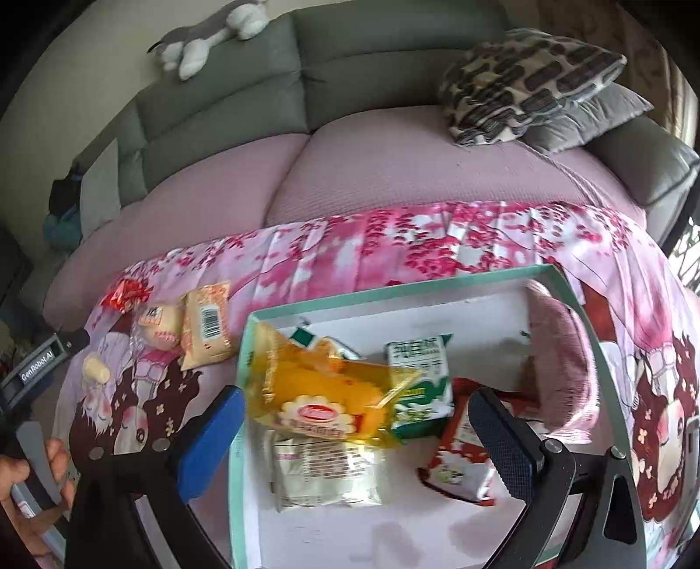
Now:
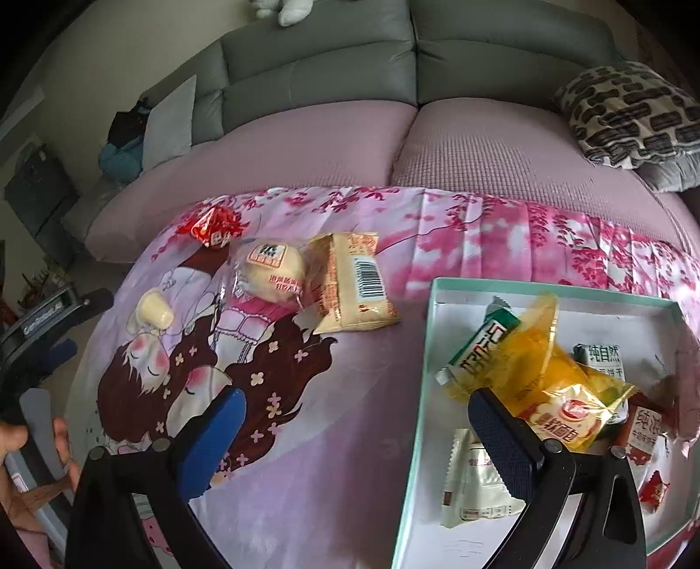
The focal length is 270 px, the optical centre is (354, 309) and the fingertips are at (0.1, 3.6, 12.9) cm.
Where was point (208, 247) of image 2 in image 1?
[125, 313]
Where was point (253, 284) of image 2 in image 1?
[148, 339]
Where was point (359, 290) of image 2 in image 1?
[204, 332]
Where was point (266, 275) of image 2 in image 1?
[152, 332]
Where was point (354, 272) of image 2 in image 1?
[200, 319]
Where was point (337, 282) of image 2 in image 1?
[191, 330]
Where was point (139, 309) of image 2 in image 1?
[85, 371]
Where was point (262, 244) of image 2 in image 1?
[149, 308]
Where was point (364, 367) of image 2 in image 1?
[218, 390]
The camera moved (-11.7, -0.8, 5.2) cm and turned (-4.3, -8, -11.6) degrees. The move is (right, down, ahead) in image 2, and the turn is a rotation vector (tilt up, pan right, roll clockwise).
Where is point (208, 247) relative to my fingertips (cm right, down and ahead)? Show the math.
Same point in image 1: (125, 313)
Lens distortion: too large to triangulate
Estimated depth: about 28.7 cm
Right of the camera: about -17.7 cm
Down from the camera: about -7.5 cm
Offset = (right, down, depth) - fingertips = (-17.7, -7.5, 28.7) - (0.1, 3.6, 12.9) = (-17.8, -11.1, 15.8) cm
Would closing now pinch that exact spot? no
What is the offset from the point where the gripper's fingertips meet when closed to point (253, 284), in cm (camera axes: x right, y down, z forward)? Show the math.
Same point in image 1: (148, 339)
Lens distortion: too large to triangulate
Estimated depth: about 22.6 cm
Right of the camera: about -9.0 cm
Down from the camera: about -2.2 cm
Offset = (right, down, depth) - fingertips = (-9.0, -2.2, 22.6) - (0.1, 3.6, 12.9) = (-9.1, -5.8, 9.7) cm
Would closing now pinch that exact spot? no
